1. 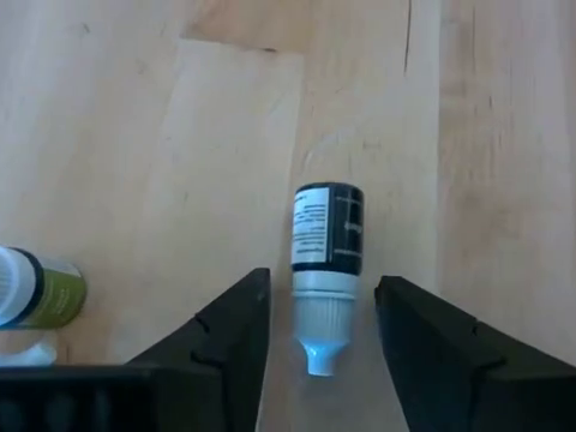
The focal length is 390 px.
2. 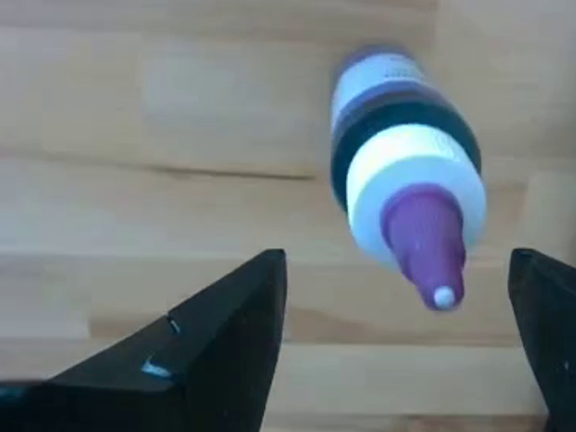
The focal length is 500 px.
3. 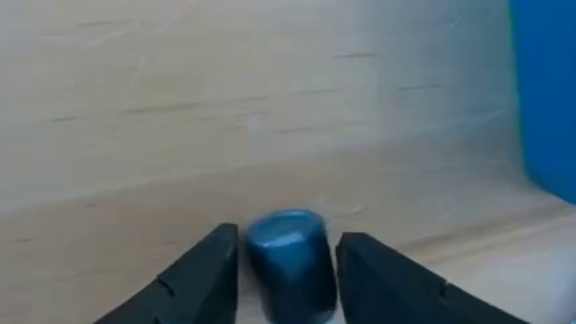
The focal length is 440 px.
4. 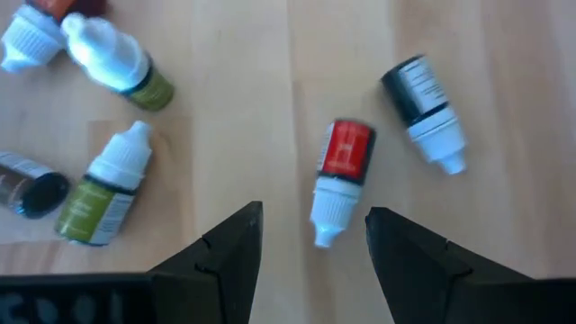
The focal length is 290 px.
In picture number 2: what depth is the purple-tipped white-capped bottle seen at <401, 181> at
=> 9.2 cm.
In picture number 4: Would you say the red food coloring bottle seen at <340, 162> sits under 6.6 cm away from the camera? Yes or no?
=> No.
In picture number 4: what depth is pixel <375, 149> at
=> 13.3 cm.
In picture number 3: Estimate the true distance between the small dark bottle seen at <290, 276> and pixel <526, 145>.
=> 7.9 cm.
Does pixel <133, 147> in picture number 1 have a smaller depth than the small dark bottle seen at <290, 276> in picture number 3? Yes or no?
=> No.
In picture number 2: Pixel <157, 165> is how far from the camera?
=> 20.2 cm.
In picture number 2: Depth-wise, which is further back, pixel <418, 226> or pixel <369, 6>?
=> Pixel <369, 6>.
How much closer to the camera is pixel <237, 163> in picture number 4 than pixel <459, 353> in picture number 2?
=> 10.6 cm.
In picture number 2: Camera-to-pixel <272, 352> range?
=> 9.7 cm.
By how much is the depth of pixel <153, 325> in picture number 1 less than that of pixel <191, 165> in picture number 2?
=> 8.9 cm.
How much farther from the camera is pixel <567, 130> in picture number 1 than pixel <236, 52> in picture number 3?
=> 3.8 cm.
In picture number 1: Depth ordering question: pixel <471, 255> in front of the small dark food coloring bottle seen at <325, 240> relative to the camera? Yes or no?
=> No.
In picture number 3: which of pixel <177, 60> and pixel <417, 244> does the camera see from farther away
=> Pixel <417, 244>.
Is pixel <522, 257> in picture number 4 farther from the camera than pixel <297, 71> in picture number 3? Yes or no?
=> Yes.
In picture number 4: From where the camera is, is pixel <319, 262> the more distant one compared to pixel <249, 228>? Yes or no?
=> Yes.
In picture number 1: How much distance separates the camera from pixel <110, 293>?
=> 11.4 cm.
